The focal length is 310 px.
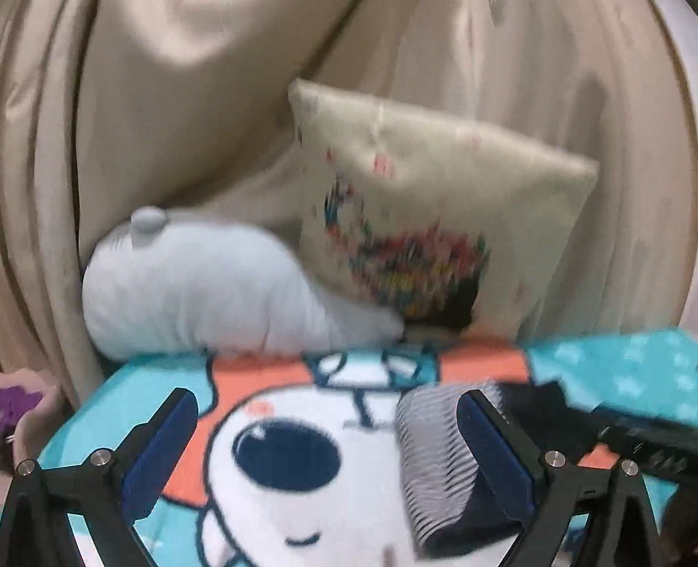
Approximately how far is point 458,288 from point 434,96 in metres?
0.297

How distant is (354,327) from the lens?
15.40 inches

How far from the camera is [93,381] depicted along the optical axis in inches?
14.34

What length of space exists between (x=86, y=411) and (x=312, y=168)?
399mm

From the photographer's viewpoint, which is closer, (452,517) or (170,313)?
(452,517)

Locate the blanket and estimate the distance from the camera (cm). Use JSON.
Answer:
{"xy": [282, 508], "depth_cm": 19.5}

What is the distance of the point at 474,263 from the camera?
0.324 meters

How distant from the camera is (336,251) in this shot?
361 millimetres

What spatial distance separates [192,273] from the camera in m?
0.318

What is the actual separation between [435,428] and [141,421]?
1.013 feet

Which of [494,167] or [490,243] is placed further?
[490,243]

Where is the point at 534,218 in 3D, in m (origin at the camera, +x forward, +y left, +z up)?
(0.303, -0.211, 0.075)

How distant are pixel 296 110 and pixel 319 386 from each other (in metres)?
0.312

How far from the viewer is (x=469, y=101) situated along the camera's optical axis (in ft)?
1.267

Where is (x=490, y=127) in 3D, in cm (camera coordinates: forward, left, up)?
(38.4, -21.1, 23.1)

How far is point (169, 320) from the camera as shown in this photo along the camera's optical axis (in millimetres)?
329

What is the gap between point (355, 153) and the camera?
295 mm

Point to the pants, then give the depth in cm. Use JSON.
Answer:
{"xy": [439, 463], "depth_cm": 21.5}

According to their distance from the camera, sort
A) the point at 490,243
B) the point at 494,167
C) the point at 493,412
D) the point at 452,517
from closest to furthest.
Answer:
the point at 493,412 → the point at 452,517 → the point at 494,167 → the point at 490,243
